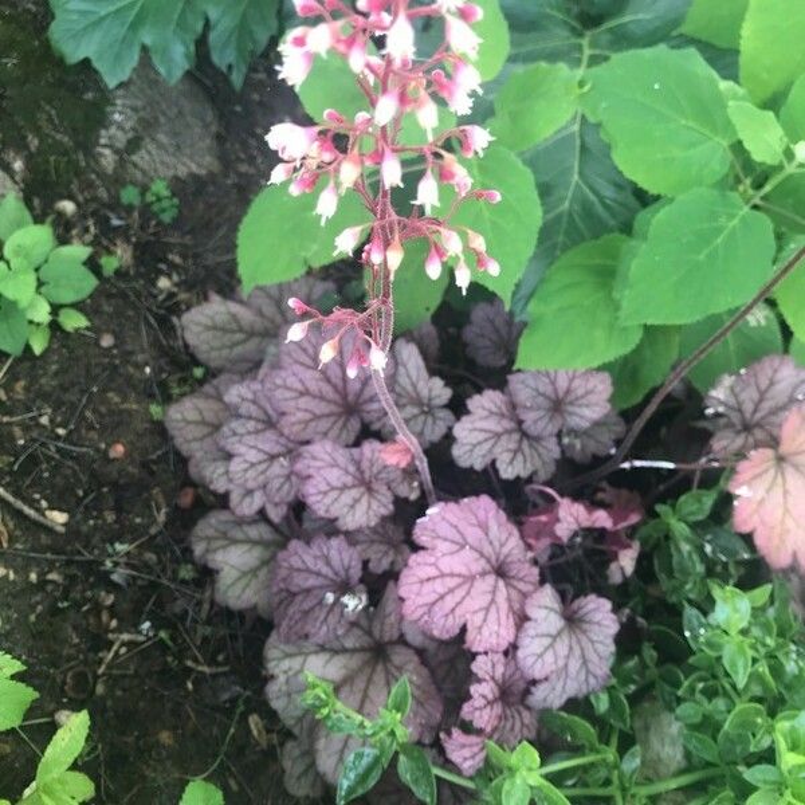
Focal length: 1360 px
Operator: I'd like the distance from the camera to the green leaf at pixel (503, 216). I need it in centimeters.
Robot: 69.4 cm or so.
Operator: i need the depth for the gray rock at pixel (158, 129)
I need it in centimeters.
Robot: Somewhere near 87.7 cm.
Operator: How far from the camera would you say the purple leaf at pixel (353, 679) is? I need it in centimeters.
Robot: The camera is 73.3 cm from the purple leaf at pixel (353, 679).
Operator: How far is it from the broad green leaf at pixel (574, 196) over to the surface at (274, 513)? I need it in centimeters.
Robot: They're about 24.9 cm apart.
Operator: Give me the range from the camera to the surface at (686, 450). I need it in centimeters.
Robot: Roughly 83.1 cm.
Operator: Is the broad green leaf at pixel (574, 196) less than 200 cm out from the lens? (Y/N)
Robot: Y
